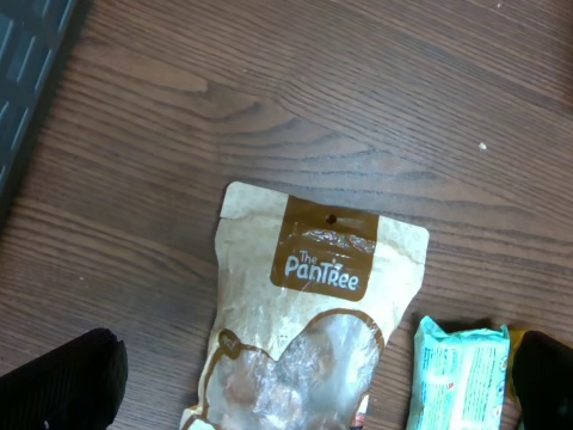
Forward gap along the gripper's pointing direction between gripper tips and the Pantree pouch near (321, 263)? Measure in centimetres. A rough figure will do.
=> 16
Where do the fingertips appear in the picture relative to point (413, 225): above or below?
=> below
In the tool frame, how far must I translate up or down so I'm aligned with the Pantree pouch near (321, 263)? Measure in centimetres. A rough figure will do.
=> down: 8
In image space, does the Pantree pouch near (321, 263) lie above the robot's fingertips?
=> yes
